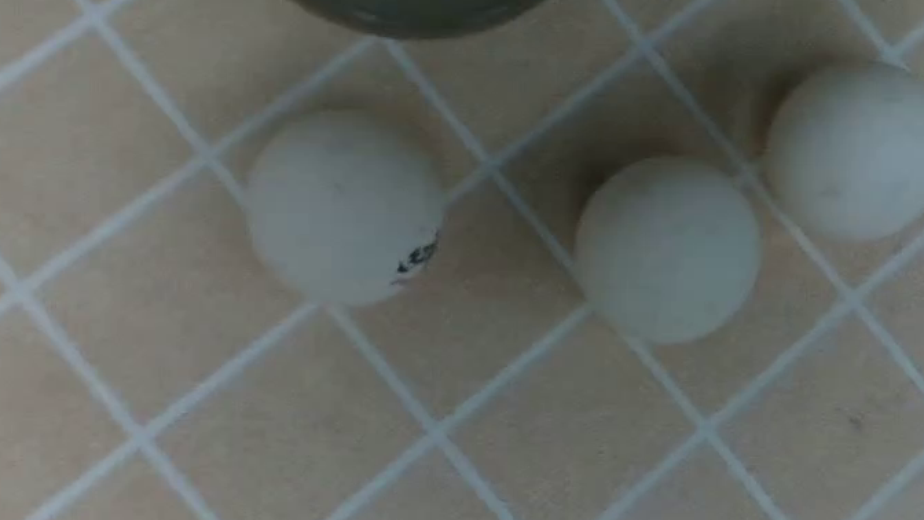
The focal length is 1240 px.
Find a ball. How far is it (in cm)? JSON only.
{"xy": [667, 241], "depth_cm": 25.4}
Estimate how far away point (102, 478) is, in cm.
26.2
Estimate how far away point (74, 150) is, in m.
0.271
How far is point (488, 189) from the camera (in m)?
0.286
